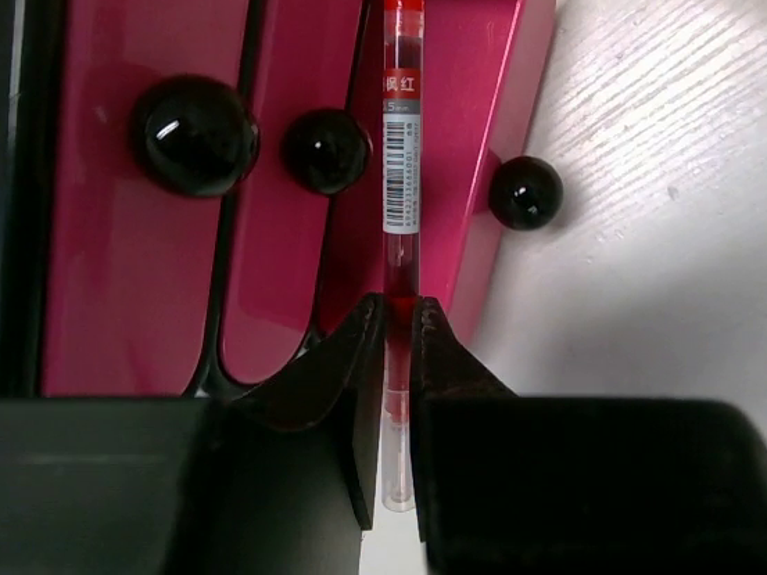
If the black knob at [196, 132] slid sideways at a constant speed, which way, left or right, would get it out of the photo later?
Right
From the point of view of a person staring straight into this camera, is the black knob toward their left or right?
Right
